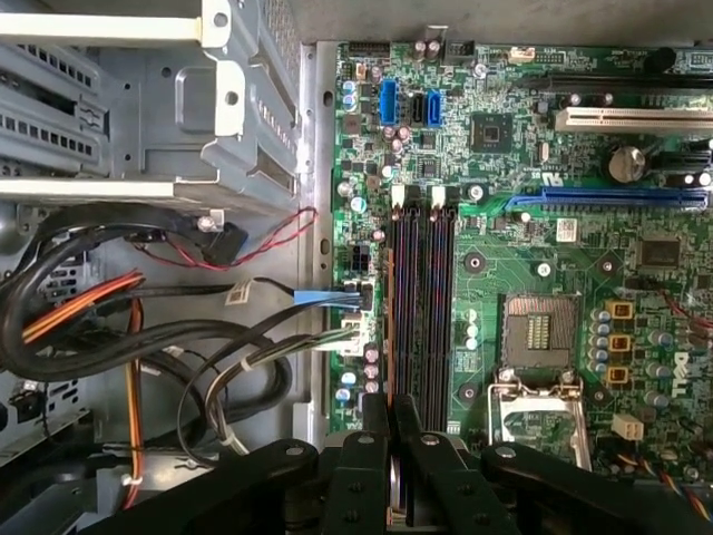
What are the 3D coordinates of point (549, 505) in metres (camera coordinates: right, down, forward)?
(0.041, 0.050, 0.093)

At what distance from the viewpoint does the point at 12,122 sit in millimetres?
185

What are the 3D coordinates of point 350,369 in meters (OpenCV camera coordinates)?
(-0.004, 0.055, 0.248)

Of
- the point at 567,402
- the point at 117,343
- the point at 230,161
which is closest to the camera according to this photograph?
the point at 230,161

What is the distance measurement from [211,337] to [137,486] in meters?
0.08

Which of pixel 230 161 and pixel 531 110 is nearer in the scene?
pixel 230 161

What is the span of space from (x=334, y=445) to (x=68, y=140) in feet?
0.68

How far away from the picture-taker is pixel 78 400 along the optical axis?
0.843 feet

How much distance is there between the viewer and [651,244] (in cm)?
24.4

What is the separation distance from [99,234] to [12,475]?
124 millimetres

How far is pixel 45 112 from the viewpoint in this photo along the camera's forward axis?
0.20m

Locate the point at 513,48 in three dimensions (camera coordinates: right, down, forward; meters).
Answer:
(0.083, -0.119, 0.233)

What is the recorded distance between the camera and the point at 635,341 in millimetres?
249

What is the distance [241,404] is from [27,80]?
195mm

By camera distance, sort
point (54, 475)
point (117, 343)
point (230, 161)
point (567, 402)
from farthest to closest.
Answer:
point (567, 402)
point (54, 475)
point (117, 343)
point (230, 161)

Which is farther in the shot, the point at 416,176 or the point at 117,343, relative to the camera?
the point at 416,176

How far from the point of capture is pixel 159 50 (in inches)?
9.82

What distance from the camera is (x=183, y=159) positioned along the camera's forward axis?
0.26 meters

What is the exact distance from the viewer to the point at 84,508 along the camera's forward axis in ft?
0.72

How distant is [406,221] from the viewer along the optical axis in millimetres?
237

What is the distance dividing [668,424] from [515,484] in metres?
0.21

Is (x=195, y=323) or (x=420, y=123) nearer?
(x=195, y=323)

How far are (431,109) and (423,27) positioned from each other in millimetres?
40
